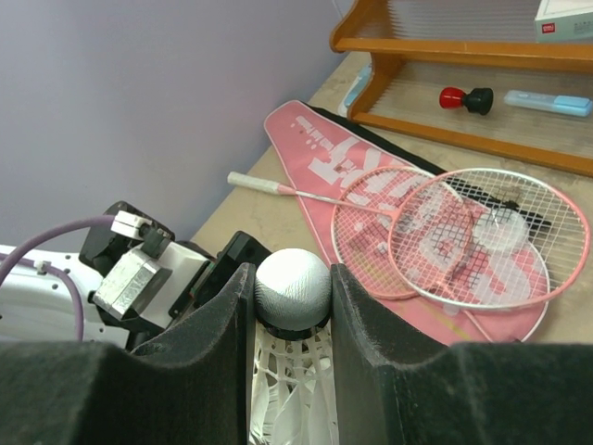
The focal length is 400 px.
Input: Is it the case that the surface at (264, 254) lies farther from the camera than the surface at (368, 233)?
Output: No.
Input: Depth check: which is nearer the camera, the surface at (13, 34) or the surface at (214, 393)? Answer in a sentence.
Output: Of the surface at (13, 34) and the surface at (214, 393), nearest the camera position is the surface at (214, 393).
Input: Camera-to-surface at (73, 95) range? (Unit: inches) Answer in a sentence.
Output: The depth of the surface at (73, 95) is 26.8 inches.
